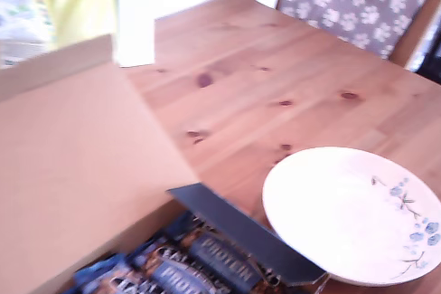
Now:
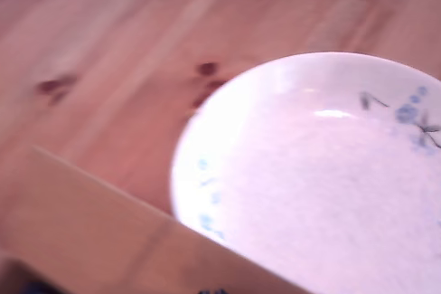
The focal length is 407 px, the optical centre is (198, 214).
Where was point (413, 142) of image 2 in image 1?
[397, 206]
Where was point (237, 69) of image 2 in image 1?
[303, 151]
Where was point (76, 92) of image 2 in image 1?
[208, 140]
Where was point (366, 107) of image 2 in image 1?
[374, 183]
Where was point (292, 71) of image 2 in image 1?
[336, 155]
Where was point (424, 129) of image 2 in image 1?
[403, 201]
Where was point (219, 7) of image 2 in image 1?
[298, 119]
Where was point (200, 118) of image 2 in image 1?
[283, 163]
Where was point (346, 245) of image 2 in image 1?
[350, 244]
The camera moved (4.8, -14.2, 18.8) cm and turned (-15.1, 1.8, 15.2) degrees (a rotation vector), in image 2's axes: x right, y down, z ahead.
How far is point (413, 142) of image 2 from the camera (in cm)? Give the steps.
Same point in image 1: (397, 206)
Lens distortion: small
Without the rotation = (397, 206) rotated by (15.1, -1.8, -15.2) degrees = (369, 44)
Parallax in y = 44 − 142 = -98 px
Pixels from centre = 44 − 214 = -170 px
Depth = (focal length × move down − pixels from centre × move ahead) / parallax = (407 × (-14.2) − (-170) × 18.8) / (-98) = (-5779.4 − (-3196)) / (-98) = -2583.4 / (-98) = 26.4 cm
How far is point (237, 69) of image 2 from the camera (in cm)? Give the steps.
Same point in image 1: (303, 151)
Lens distortion: small
Without the rotation = (303, 151) rotated by (15.1, -1.8, -15.2) degrees = (262, 9)
Parallax in y = 9 − 69 = -60 px
Pixels from centre = 9 − 214 = -205 px
Depth = (focal length × move down − pixels from centre × move ahead) / parallax = (407 × (-14.2) − (-205) × 18.8) / (-60) = (-5779.4 − (-3854)) / (-60) = -1925.4 / (-60) = 32.1 cm
